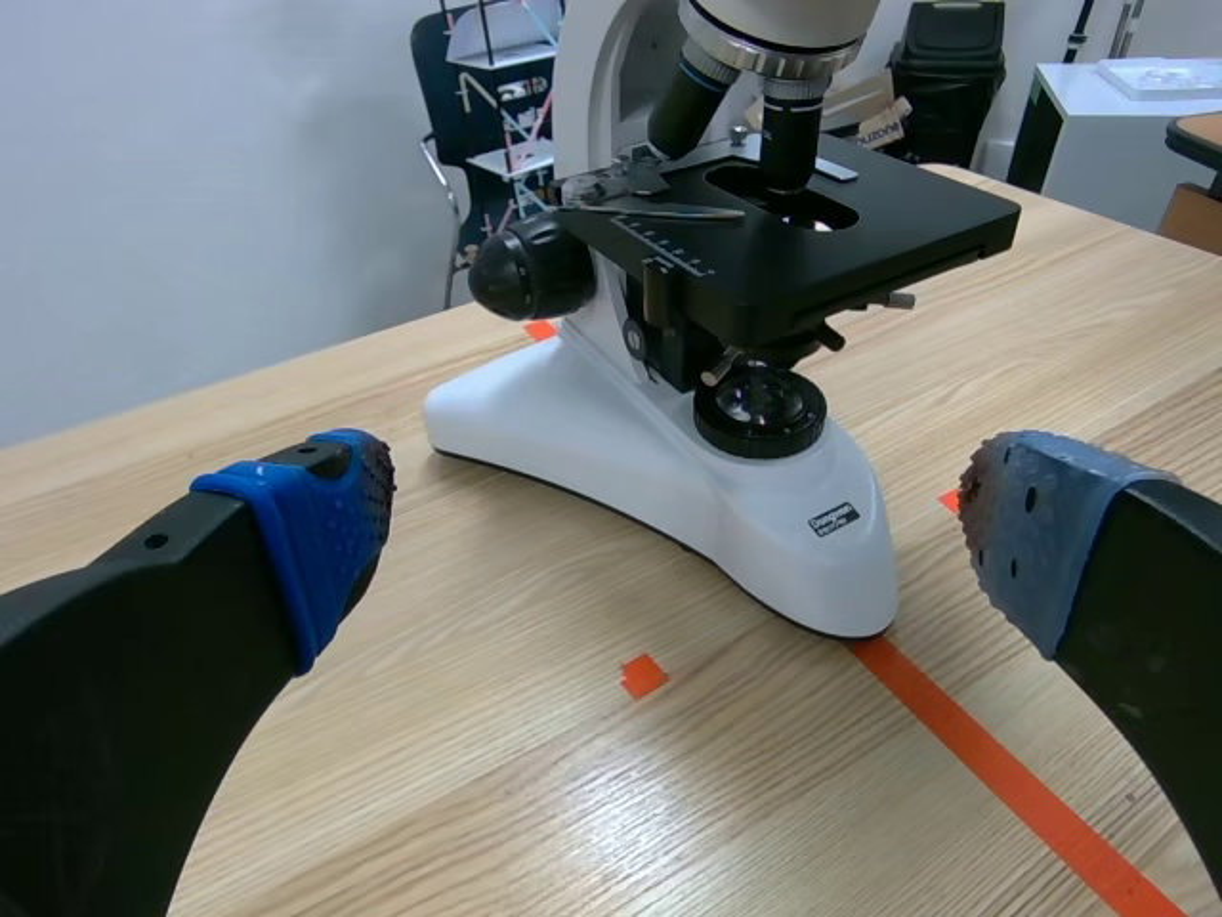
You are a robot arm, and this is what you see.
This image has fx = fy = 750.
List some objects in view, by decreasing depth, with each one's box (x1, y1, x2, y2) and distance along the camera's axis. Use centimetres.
black trash bin: [884, 0, 1006, 166], 207.5 cm
black chair: [412, 2, 554, 308], 123.3 cm
orange tape: [622, 653, 670, 699], 34.7 cm
orange tape: [852, 638, 1184, 917], 27.7 cm
white microscope: [424, 0, 1018, 638], 27.4 cm

